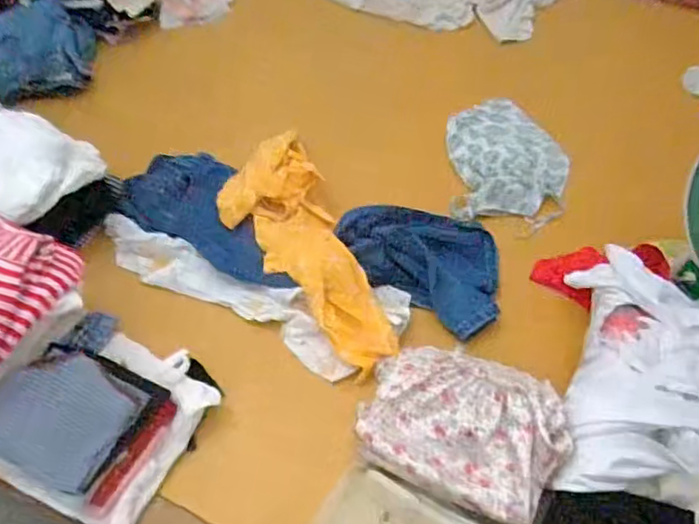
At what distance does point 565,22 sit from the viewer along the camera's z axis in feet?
4.594

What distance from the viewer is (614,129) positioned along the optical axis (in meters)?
1.411

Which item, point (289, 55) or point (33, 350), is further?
point (289, 55)

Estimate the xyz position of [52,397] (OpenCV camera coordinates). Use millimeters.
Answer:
(-372, 170, 745)

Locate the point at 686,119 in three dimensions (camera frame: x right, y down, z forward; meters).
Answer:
(0.738, -0.313, 1.303)

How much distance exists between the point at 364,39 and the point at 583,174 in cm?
65.4

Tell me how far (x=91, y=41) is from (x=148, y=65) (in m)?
0.144

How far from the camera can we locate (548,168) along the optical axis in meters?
1.147

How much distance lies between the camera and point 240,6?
1.454 m

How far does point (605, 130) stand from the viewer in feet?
4.670

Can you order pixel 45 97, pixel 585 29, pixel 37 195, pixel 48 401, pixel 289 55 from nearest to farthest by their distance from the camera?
pixel 48 401 → pixel 37 195 → pixel 45 97 → pixel 585 29 → pixel 289 55

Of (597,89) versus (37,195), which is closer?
(37,195)

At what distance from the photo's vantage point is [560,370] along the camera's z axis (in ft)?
3.357

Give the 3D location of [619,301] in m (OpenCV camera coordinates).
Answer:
(0.415, 0.061, 0.914)

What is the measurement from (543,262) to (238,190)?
1.831ft

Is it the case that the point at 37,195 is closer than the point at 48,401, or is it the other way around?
the point at 48,401

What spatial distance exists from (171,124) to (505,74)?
840mm

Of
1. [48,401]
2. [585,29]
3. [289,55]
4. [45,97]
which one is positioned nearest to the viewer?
[48,401]

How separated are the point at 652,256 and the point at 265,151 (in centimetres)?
70.1

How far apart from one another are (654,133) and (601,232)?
0.255 meters

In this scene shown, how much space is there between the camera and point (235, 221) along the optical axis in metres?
1.020

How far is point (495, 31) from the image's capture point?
57.35 inches

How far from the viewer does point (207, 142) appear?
150.6cm
